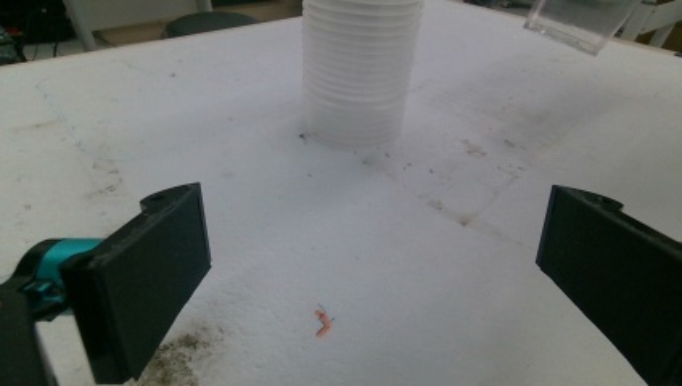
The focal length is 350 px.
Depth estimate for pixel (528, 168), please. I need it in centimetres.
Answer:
22.6 centimetres.
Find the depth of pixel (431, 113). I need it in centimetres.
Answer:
27.8 centimetres.
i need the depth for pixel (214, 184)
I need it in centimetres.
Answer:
19.5 centimetres.
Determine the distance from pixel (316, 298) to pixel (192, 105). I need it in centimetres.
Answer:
19.4 centimetres.
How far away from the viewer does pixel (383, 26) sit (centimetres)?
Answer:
18.5 centimetres.
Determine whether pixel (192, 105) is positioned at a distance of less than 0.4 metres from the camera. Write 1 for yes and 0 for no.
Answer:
1
